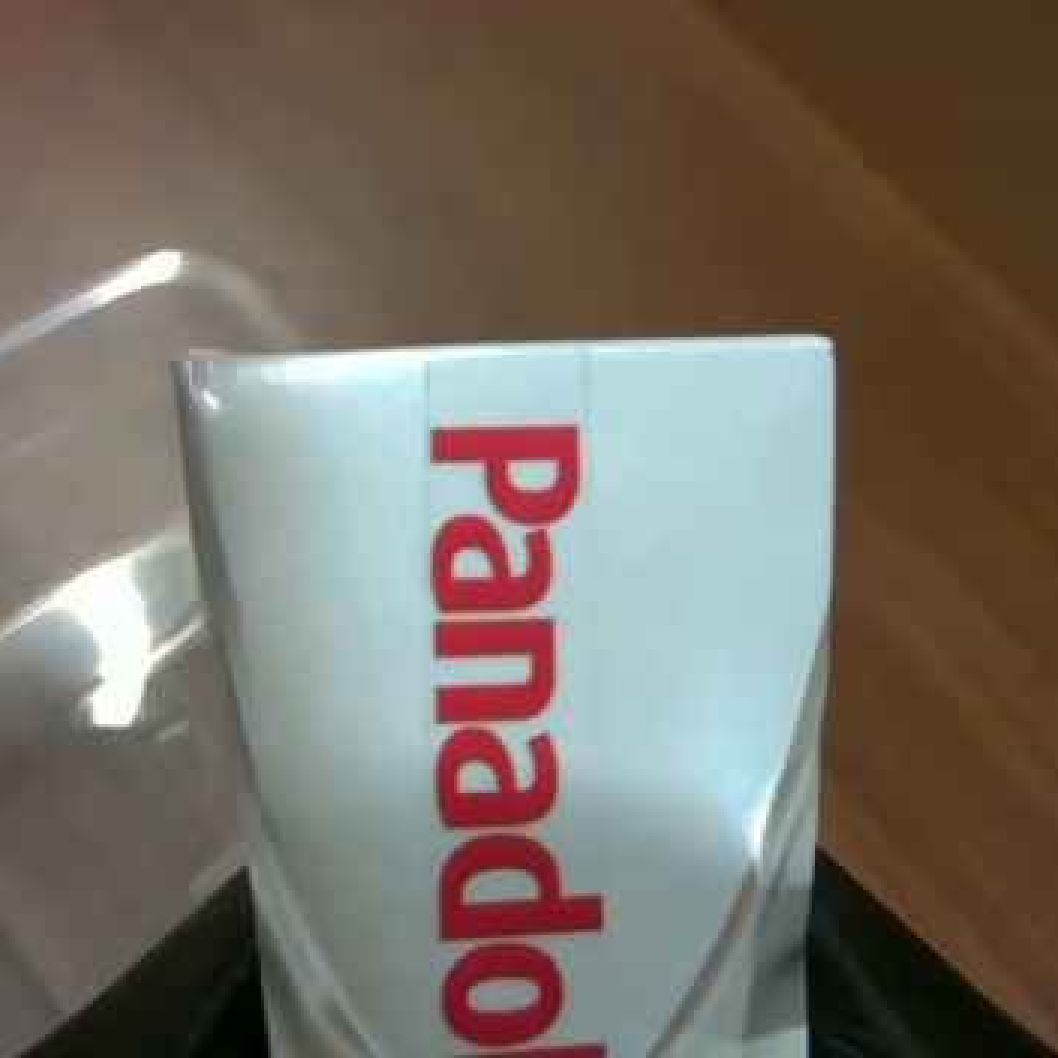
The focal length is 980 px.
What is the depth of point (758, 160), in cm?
43.4
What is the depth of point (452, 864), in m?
0.070
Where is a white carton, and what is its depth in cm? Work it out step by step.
Location: (518, 527)
Endpoints: (238, 697), (822, 697)
Size in the image = 822 − 238 = 584 px
True size ≈ 4.3 cm
Depth = focal length × true size / size in the image = 980 × 4.3 / 584 = 7.2 cm
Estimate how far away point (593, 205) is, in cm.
39.5
